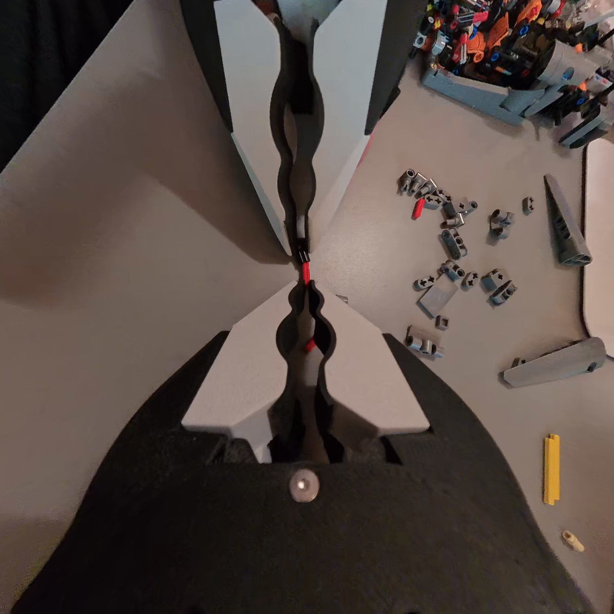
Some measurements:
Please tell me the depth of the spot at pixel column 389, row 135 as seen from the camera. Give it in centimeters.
About 19.7 cm

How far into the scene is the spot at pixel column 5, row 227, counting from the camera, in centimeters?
About 12.3 cm

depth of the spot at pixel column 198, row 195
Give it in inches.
About 5.9 in

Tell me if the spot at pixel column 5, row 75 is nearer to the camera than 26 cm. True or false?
True

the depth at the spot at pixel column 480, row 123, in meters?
About 0.226 m

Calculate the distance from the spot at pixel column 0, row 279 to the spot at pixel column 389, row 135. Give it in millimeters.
About 249 mm

